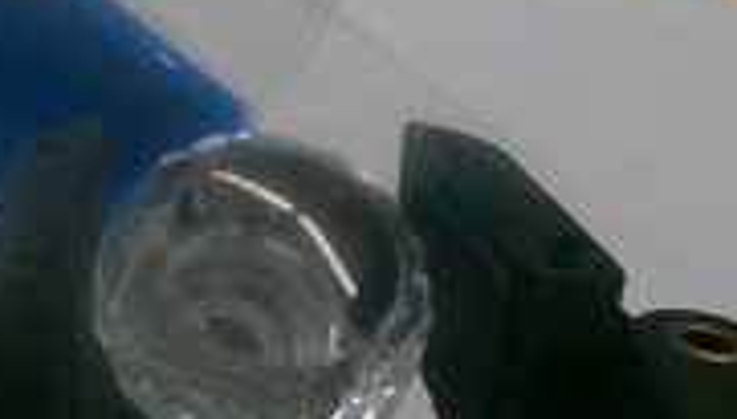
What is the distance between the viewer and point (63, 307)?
0.244 ft

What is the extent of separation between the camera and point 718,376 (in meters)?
0.07

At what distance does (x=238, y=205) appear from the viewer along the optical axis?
0.304 feet

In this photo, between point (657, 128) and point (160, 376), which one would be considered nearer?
point (160, 376)

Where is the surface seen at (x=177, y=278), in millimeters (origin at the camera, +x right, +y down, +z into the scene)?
(-20, 7, 89)

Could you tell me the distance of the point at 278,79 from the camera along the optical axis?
0.29 metres

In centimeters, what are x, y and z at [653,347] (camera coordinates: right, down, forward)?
(2.2, 1.1, 7.6)

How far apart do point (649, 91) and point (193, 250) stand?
0.930 feet

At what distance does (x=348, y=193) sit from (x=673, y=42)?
0.30 meters

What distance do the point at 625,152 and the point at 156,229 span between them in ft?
0.83

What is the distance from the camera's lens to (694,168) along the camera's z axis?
12.83 inches

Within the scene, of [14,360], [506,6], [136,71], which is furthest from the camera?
[506,6]

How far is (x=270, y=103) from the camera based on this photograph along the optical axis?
28.8cm

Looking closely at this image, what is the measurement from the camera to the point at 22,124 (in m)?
0.23

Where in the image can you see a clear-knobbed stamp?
(258,294)

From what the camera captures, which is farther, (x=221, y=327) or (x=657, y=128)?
(x=657, y=128)

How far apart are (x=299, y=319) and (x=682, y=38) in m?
0.32

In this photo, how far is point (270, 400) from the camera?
0.09 meters
